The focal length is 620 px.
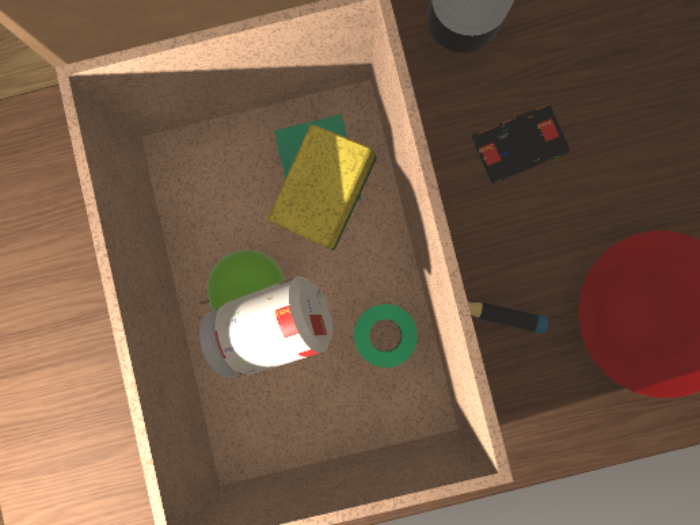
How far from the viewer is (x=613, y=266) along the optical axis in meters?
0.62

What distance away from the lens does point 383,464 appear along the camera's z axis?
54.4 cm

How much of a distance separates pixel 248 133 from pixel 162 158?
3.66 inches

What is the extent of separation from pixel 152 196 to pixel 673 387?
54.4cm

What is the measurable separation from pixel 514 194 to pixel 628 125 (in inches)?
5.31

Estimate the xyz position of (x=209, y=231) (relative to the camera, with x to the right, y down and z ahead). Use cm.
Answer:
(-14.3, -3.2, 62.9)

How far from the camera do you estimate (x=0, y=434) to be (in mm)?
615

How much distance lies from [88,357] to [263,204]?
237mm

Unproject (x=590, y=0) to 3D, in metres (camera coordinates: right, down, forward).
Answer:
(0.246, -0.268, 0.651)

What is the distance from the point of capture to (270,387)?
616 millimetres

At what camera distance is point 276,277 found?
56.4cm

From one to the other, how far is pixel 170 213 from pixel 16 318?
7.51 inches

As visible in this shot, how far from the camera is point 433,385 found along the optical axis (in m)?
0.62

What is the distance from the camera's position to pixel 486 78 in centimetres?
64.5

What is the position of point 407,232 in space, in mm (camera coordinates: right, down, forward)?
(58, -30, 629)

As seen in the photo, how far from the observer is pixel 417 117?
468mm

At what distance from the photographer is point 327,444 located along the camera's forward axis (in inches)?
24.10

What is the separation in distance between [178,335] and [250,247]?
11.3cm
